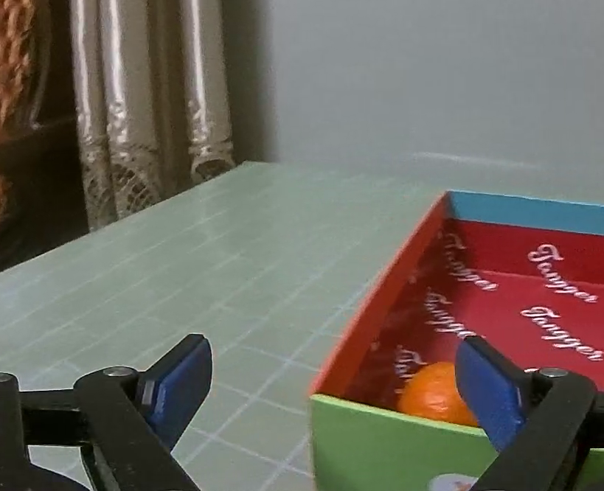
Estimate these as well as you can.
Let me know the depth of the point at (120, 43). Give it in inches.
25.0 in
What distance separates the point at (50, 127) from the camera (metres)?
0.717 m
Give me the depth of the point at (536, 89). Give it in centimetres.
55.1 cm
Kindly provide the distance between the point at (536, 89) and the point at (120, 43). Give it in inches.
19.8 in
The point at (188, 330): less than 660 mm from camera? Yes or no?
Yes
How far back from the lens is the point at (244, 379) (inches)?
10.9 in
